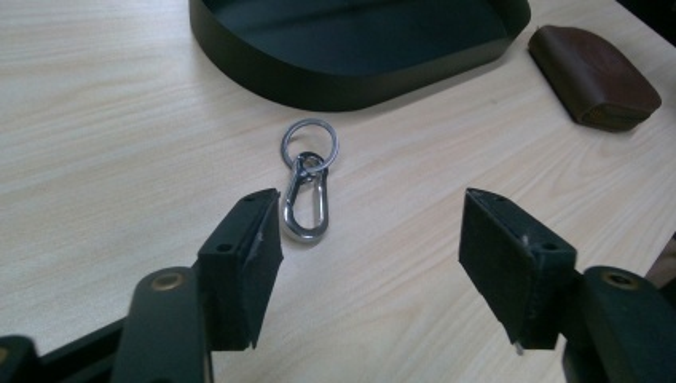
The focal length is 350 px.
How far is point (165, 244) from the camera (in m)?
0.14
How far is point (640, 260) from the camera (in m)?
0.22
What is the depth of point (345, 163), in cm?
19.1
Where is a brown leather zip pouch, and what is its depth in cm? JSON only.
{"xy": [609, 98], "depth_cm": 26.5}
